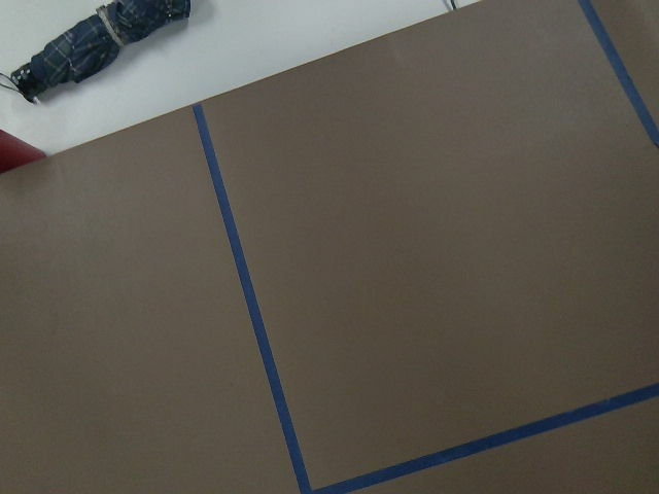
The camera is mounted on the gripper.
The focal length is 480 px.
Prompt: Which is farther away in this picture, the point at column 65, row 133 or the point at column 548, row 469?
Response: The point at column 65, row 133 lies farther out.

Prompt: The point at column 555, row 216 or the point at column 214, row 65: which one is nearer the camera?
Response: The point at column 555, row 216, by the look of it.

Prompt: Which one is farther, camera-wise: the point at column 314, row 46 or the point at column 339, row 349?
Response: The point at column 314, row 46 is the more distant one.

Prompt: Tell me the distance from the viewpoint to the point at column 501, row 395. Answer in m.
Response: Around 0.412 meters.

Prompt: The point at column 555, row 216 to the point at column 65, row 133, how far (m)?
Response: I'd say 0.592 meters.

